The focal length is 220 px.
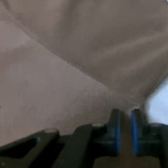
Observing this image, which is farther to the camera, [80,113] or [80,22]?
[80,22]

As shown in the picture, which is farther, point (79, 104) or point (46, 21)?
point (46, 21)

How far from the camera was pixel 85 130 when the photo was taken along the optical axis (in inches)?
3.85

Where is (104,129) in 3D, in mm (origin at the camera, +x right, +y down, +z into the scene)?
(10, 22, 105)

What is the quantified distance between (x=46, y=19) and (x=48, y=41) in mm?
27

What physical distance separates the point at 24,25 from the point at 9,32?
17 mm

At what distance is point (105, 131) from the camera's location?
105mm

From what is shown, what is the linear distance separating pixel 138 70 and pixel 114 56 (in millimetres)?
25

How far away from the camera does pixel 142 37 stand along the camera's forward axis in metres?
0.201

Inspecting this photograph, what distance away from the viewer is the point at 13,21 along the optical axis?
0.191m

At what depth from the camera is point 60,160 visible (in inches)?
2.93

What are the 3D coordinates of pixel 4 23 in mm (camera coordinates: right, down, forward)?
(-75, -53, 189)

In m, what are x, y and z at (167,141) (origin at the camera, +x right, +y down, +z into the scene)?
(0.033, 0.024, 0.084)

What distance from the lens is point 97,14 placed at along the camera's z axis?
0.208m

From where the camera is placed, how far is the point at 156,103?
180 mm

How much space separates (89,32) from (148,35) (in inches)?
2.24

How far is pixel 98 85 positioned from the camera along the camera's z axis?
0.553ft

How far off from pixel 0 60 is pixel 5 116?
4.8 cm

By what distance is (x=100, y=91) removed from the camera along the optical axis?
166 millimetres

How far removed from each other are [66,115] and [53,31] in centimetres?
8.0
